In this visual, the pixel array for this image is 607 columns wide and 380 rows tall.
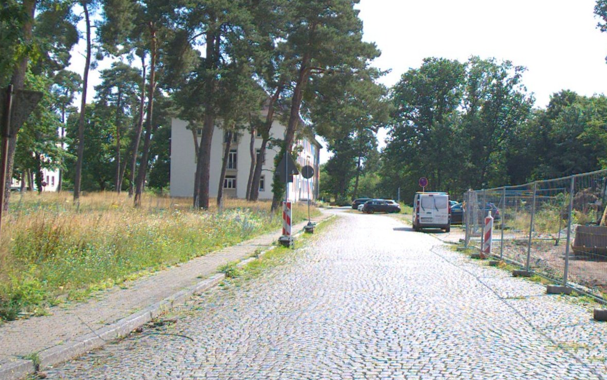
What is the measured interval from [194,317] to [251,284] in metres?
3.96

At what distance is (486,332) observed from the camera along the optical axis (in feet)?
31.0

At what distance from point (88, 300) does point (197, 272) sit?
199 inches

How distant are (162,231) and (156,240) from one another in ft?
4.80

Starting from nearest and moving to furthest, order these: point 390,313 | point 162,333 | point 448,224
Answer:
1. point 162,333
2. point 390,313
3. point 448,224

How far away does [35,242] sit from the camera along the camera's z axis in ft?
43.4

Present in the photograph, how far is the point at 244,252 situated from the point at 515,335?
14.2 meters

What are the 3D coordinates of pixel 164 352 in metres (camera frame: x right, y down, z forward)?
(-1.39, 1.55, 8.42)

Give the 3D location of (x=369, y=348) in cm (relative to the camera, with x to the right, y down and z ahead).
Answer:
(68, 155, 846)

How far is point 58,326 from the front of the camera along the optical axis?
379 inches

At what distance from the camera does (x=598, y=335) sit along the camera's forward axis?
9277mm

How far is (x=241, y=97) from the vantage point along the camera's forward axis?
5000 cm

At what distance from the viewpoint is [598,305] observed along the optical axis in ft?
40.6

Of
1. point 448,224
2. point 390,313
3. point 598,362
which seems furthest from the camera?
point 448,224

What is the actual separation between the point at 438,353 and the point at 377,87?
61956mm

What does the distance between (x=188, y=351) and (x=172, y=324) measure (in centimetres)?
204

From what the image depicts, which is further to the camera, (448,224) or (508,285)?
(448,224)

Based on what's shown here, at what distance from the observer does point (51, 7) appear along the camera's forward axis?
9184 millimetres

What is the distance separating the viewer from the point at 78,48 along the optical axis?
5936 centimetres

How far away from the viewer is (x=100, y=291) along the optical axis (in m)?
13.0

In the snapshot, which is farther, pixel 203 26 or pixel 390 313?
pixel 203 26

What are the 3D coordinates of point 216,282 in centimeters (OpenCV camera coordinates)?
(-159, 163, 1552)

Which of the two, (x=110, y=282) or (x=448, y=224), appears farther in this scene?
(x=448, y=224)
